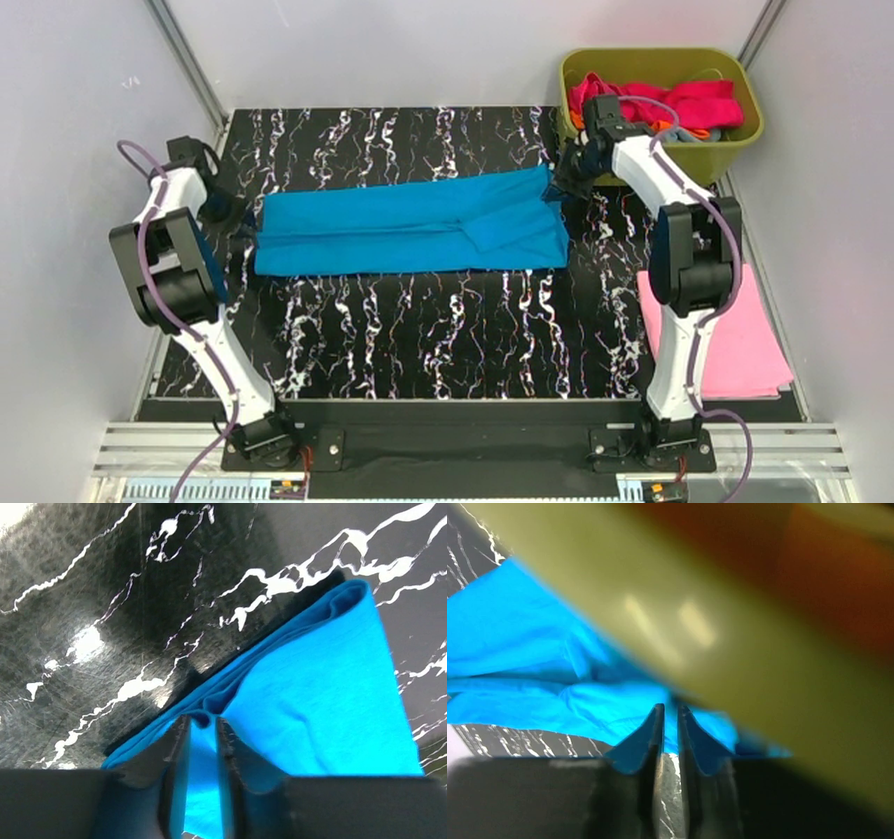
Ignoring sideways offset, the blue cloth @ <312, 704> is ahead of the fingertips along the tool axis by 4.6 centimeters.
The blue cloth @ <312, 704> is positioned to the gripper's right.
